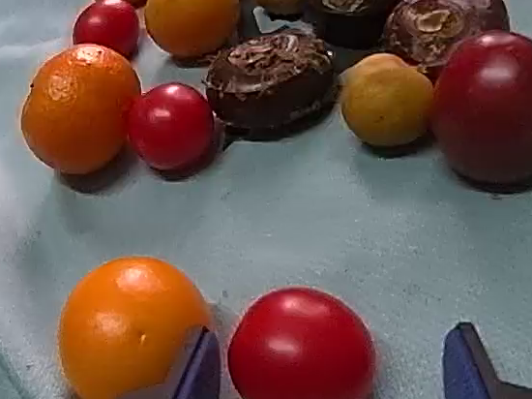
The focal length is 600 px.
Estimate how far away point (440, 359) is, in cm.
12.9
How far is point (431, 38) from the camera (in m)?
0.18
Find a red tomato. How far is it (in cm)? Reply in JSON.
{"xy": [300, 357], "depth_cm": 11.4}
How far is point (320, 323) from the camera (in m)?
0.12
